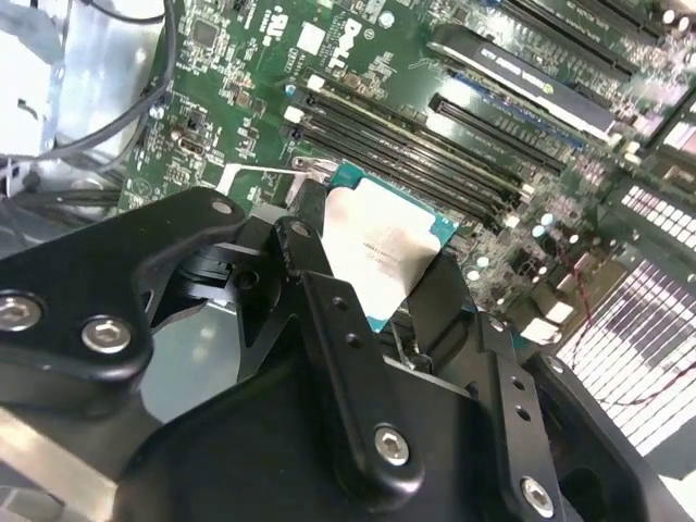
Question: Order the spot at pixel (579, 89) and the spot at pixel (685, 432) by distance to the camera: which is closest?
Answer: the spot at pixel (685, 432)

Question: Tell me the distance from the camera to the spot at pixel (638, 177).
Answer: about 10.4 inches

Question: In this image, is the spot at pixel (494, 151) over 19 inches away from the camera? (Y/N)
Answer: N

Question: Tell me the distance from the viewpoint to the spot at pixel (512, 187).
Answer: about 10.5 inches

Question: distance from camera to the spot at pixel (45, 144)?
Answer: about 7.3 inches

Question: Depth reading at the spot at pixel (300, 199)?
Answer: about 5.3 inches

